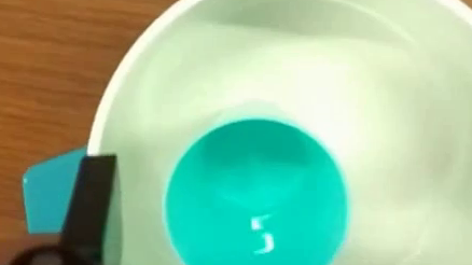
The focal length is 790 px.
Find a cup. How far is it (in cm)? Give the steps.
Location: (257, 208)
Opposite edges: (165, 208), (347, 208)
Apparent span = 347 - 165 = 182 px
Actual span: about 5.3 cm
Depth = focal length * actual span / apparent span = 790 * 5.3 / 182 = 23.0 cm
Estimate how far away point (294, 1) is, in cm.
25.6
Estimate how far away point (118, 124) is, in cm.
23.8
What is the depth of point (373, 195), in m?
0.279
